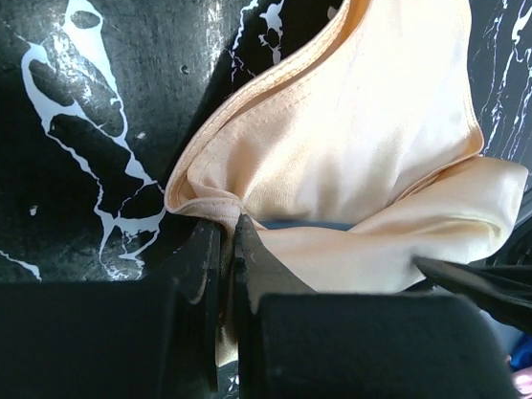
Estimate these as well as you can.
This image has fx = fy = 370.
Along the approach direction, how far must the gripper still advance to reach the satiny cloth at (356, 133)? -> 53 millimeters ahead.
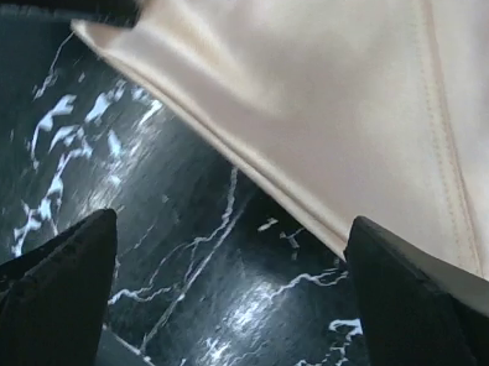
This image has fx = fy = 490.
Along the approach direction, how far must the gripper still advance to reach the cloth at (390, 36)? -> 93 millimeters ahead.
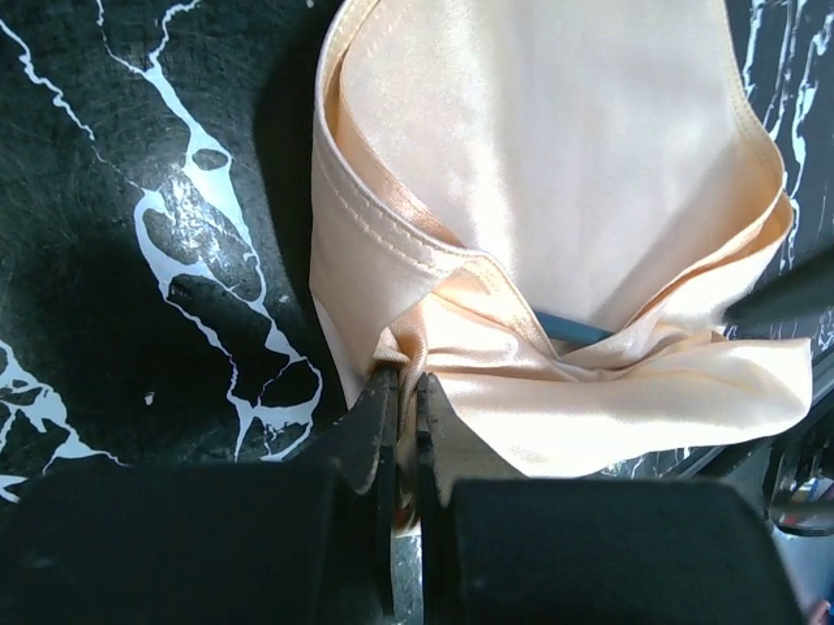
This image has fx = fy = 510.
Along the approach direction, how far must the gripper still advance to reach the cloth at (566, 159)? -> 80 millimeters ahead.
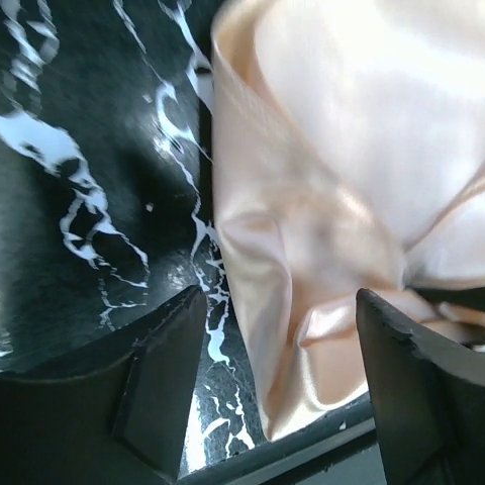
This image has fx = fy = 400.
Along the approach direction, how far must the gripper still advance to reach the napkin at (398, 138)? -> 96 millimeters ahead.
